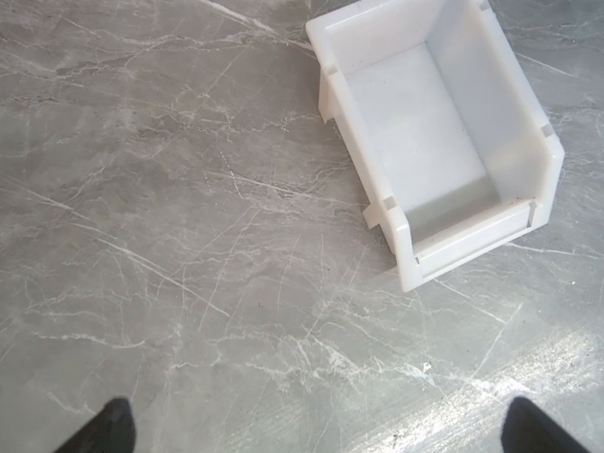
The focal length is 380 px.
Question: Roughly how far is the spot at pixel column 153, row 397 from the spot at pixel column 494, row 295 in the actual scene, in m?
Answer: Roughly 0.272 m

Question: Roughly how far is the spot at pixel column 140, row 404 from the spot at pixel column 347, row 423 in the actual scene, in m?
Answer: Roughly 0.156 m

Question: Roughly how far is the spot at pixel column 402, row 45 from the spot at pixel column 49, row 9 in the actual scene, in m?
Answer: Roughly 0.305 m

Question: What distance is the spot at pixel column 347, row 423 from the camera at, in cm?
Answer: Roughly 29.5 cm

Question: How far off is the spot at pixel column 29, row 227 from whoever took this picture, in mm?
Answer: Roughly 319 mm

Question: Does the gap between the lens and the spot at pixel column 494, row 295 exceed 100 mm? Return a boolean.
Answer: True

